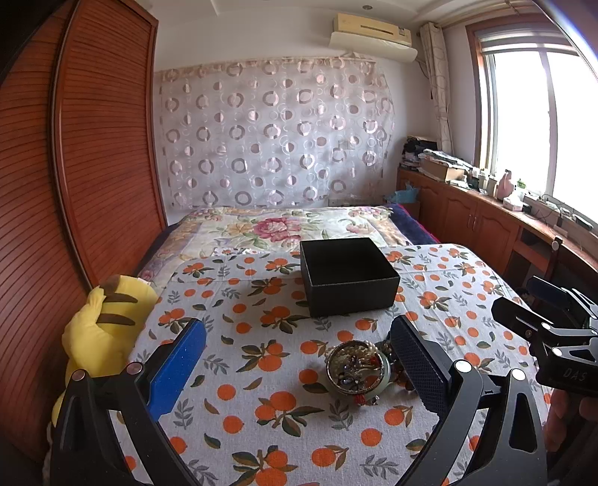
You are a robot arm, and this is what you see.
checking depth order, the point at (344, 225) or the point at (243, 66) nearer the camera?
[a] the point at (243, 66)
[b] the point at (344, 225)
b

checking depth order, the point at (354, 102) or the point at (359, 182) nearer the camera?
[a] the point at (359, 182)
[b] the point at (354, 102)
b

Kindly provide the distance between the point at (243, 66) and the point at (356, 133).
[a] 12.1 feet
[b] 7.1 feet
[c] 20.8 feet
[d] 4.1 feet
d

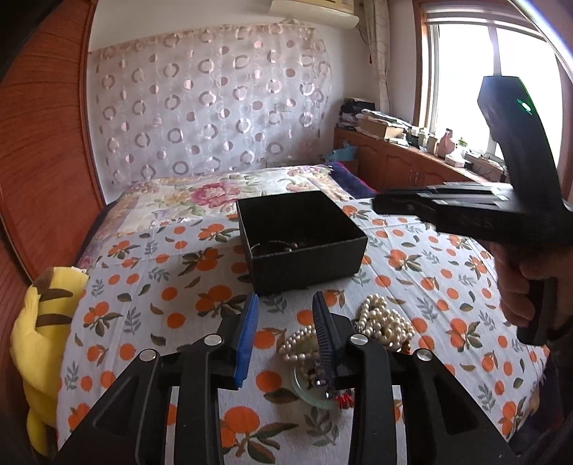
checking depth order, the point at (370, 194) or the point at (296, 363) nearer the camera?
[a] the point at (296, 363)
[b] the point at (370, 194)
a

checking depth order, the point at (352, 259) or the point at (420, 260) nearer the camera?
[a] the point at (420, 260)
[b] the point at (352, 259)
b

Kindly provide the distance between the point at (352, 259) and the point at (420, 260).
0.4 feet.

